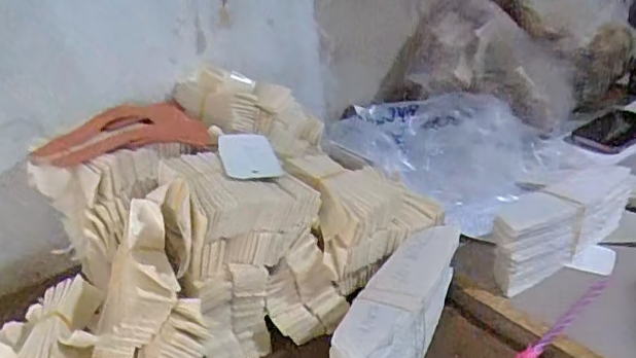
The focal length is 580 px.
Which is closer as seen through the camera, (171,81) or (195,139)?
(195,139)

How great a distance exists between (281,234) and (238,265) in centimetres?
4.6

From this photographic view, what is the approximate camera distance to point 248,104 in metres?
0.64

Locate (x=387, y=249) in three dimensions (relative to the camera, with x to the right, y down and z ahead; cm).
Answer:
(6.7, 6.8, 55.9)

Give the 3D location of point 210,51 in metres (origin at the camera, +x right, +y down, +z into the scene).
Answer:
(-0.132, -0.156, 0.718)

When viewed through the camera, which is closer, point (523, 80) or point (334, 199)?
point (334, 199)

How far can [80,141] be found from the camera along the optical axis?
55.9 centimetres

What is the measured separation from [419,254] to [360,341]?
123 mm

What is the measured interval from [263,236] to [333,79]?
1.386 ft

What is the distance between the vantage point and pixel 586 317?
0.53 meters

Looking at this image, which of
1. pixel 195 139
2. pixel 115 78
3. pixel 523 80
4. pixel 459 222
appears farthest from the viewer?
pixel 523 80

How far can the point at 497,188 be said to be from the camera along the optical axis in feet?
2.46

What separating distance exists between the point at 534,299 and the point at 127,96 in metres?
0.49

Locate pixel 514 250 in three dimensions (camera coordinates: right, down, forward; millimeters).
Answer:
(186, 68, 552)

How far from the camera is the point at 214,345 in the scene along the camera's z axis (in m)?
0.51

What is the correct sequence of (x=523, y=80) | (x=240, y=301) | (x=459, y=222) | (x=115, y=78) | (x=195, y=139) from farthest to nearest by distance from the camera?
(x=523, y=80) > (x=459, y=222) > (x=115, y=78) > (x=195, y=139) > (x=240, y=301)

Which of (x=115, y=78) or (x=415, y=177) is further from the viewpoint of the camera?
(x=415, y=177)

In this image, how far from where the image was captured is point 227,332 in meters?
0.51

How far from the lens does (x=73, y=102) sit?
630 mm

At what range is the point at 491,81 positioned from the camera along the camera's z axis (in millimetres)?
876

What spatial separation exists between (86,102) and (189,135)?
0.453ft

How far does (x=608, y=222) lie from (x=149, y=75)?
0.53 m

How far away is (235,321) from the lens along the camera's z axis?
52.2 cm
